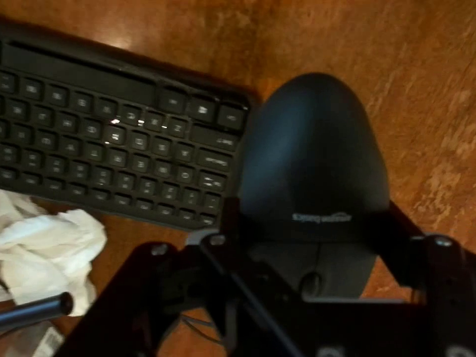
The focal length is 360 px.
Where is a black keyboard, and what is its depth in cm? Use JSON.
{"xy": [62, 122], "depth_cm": 28.9}
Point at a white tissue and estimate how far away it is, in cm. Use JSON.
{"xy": [42, 246], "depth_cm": 34.1}
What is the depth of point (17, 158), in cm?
29.8
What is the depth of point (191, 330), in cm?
41.8
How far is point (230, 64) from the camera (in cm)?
29.3
